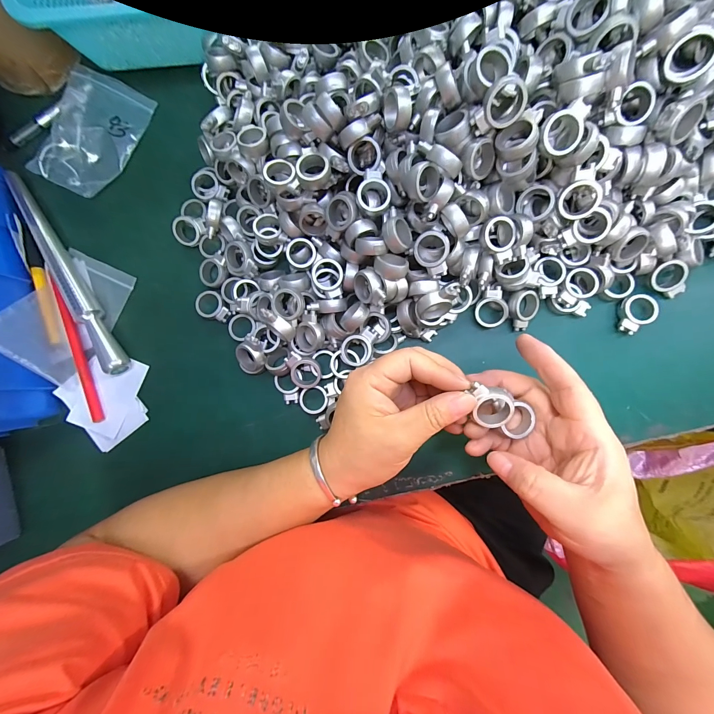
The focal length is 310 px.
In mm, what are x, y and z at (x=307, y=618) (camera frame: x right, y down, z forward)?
(-25, 131, 154)

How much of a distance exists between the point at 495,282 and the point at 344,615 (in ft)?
0.83

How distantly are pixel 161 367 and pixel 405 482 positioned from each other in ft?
0.83

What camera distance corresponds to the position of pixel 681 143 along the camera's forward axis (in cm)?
22.2

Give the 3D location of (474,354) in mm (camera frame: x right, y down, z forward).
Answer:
(106, -2, 276)

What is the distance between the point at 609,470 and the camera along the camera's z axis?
0.574 feet

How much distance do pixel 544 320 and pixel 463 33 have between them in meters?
0.23

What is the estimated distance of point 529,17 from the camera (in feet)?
0.73

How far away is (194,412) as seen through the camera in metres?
0.29

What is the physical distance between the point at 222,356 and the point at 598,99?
1.153 feet

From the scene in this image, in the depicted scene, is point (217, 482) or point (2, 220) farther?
point (2, 220)

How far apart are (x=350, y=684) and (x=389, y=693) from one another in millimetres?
20

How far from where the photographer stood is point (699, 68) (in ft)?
0.64

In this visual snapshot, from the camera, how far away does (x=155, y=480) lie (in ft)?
0.96

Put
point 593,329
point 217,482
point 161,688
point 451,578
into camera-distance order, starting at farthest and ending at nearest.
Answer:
point 593,329
point 217,482
point 451,578
point 161,688

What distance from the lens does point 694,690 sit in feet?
0.62

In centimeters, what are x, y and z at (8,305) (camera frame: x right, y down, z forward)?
(-31.4, -4.7, 27.8)

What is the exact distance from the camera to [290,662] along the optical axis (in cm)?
13.5

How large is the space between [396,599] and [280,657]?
0.229 feet

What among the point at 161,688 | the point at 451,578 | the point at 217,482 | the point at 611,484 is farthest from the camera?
the point at 217,482

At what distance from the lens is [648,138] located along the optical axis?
0.716ft

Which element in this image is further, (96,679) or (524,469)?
(524,469)

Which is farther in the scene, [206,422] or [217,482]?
[206,422]
